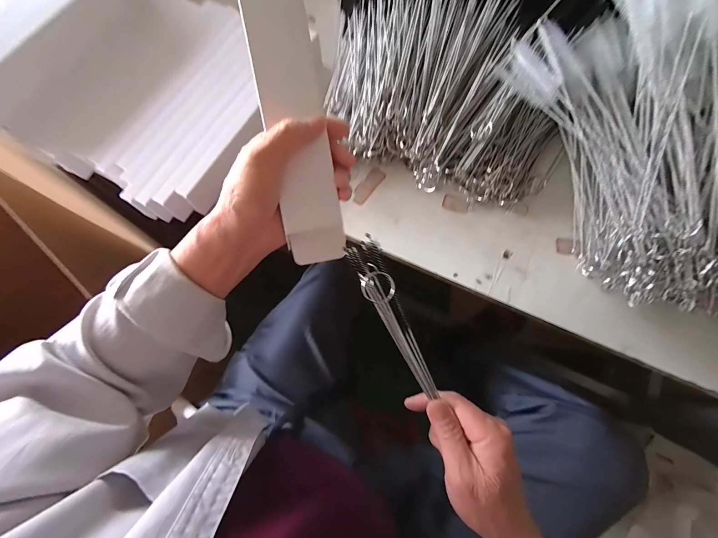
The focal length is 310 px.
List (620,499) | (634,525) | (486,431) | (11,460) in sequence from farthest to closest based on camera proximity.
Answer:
(634,525) → (620,499) → (486,431) → (11,460)

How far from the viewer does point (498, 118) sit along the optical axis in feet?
1.315

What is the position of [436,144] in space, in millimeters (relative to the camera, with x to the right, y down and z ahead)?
(101, -162, 410)

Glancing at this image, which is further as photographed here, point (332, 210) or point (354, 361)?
point (354, 361)

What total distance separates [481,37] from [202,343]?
48.3cm

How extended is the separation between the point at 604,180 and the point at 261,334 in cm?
53.9

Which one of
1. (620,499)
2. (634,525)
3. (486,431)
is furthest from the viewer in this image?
(634,525)

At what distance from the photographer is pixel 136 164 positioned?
40.3 centimetres

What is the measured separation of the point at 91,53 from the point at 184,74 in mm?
163

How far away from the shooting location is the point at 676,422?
87.7 centimetres

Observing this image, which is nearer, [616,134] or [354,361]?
[616,134]

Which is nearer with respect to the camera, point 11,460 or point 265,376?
point 11,460

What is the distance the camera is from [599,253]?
379mm

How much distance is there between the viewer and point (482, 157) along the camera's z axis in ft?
1.338

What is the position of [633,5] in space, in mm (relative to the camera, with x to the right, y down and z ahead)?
(287, -276, 329)

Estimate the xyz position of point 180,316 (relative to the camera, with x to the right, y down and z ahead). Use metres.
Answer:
(-0.161, 0.043, 0.284)

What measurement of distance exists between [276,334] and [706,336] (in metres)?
0.557

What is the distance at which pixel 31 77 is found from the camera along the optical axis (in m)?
0.422

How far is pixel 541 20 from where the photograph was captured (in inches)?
14.76

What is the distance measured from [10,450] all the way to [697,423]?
51.28 inches

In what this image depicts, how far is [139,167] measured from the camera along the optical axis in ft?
1.315

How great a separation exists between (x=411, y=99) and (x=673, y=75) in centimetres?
26.4

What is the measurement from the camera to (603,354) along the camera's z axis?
0.926 metres
